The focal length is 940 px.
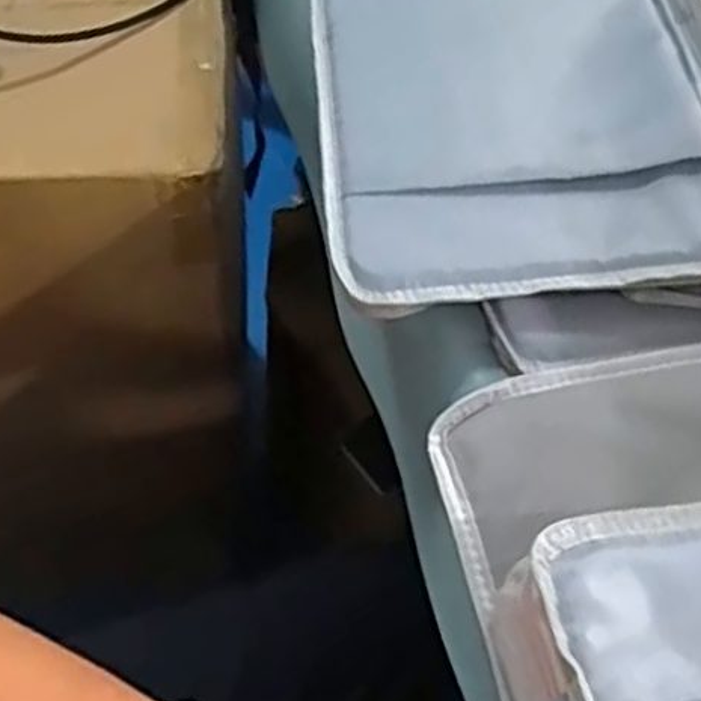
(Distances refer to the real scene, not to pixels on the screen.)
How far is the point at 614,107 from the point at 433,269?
0.154 meters

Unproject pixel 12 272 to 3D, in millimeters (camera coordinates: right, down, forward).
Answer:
(-211, -50, 602)

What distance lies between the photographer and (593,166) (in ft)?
1.633

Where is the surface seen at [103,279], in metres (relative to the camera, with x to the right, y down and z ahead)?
(-0.161, -0.047, 0.624)

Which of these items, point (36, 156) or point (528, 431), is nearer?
point (528, 431)

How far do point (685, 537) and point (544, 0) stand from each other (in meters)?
0.357

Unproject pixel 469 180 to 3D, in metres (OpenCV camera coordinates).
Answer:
(0.064, -0.091, 0.498)

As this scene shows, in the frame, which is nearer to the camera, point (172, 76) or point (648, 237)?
point (648, 237)

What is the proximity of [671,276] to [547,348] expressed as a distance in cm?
7.2

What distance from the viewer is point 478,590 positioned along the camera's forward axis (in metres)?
0.389

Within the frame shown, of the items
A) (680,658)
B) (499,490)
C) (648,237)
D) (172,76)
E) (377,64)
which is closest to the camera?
(680,658)

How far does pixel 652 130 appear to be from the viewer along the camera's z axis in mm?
503

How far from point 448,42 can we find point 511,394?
238 mm

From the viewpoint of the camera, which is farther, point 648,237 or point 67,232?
point 67,232

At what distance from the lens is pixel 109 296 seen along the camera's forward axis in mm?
639

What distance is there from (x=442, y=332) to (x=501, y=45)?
0.629 feet

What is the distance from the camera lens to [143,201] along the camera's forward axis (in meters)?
0.575

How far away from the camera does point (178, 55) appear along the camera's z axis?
62.2 cm

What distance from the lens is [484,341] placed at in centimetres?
47.3

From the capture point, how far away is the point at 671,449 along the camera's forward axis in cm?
41.4

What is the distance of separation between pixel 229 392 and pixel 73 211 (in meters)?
0.261

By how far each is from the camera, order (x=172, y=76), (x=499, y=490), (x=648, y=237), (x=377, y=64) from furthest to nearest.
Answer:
(x=172, y=76)
(x=377, y=64)
(x=648, y=237)
(x=499, y=490)

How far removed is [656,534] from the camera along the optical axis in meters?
0.361
